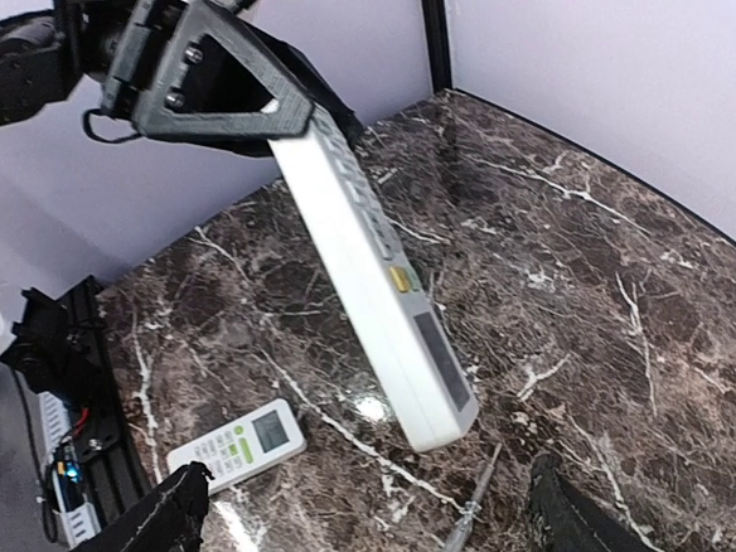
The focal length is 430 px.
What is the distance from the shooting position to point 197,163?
0.602 metres

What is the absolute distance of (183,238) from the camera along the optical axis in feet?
1.968

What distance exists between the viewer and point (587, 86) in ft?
1.724

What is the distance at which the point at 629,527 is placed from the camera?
27.1 cm

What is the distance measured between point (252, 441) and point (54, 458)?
0.279 m

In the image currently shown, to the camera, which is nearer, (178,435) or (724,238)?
(178,435)

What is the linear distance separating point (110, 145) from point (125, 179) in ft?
0.190

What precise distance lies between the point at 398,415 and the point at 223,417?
0.324m

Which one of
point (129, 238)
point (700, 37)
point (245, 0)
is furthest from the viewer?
point (129, 238)

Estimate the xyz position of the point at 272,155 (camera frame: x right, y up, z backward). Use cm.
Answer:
(-5.0, 6.4, -21.9)

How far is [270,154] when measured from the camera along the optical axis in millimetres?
218

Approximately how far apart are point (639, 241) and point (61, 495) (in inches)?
29.23

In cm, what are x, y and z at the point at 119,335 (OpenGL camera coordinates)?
(-32.8, -7.9, -50.1)

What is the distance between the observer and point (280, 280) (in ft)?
1.677

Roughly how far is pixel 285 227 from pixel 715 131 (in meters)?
0.579

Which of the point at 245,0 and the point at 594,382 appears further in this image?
the point at 594,382

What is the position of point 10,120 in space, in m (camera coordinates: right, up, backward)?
(-0.225, 0.098, -0.195)

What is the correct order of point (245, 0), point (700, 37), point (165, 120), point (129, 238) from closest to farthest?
point (165, 120) → point (245, 0) → point (700, 37) → point (129, 238)

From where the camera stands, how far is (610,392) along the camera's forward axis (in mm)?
350

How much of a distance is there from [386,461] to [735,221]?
53.0 cm

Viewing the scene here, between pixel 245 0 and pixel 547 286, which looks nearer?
pixel 245 0

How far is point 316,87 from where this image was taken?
7.56 inches

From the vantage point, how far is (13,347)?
32.3 centimetres
